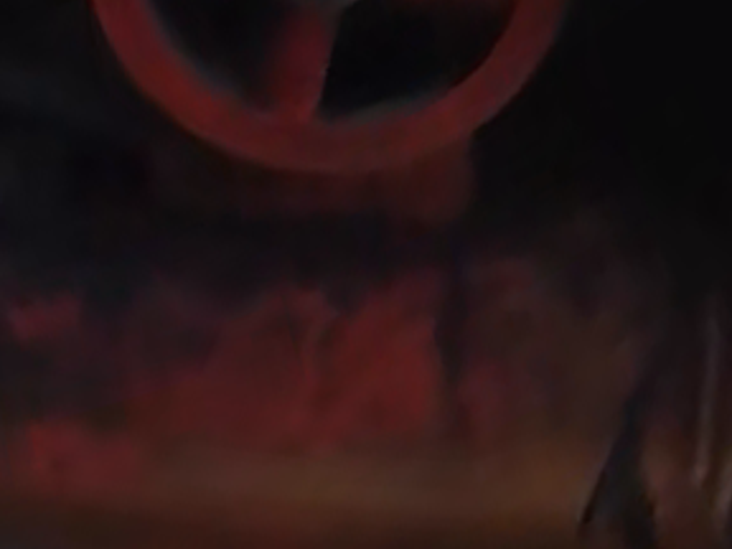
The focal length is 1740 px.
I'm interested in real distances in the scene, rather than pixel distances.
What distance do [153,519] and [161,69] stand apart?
0.179m

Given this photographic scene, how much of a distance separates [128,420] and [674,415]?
19.0 centimetres

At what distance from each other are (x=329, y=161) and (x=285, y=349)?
7.2 cm

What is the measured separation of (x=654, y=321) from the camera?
0.605m

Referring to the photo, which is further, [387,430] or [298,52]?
[387,430]

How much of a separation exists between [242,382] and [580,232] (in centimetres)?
12.7

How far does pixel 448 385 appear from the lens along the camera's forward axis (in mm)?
576

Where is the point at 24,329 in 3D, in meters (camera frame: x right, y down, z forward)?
(-0.116, 0.019, 0.591)

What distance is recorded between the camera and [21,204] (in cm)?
60.7

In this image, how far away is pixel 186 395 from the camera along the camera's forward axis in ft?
1.984

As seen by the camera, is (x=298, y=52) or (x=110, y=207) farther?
(x=110, y=207)

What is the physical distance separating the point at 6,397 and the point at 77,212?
6.9 cm

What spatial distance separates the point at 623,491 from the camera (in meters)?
0.628

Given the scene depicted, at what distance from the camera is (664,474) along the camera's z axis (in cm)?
61.3

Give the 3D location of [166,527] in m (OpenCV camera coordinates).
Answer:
(-0.074, 0.094, 0.650)

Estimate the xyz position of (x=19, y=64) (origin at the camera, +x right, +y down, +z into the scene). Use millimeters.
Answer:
(-118, -71, 586)

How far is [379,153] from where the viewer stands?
1.818ft

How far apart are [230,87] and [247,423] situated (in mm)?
122

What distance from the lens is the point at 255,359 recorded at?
59.7cm

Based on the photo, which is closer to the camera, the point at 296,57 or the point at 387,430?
the point at 296,57

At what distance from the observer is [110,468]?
62.7cm
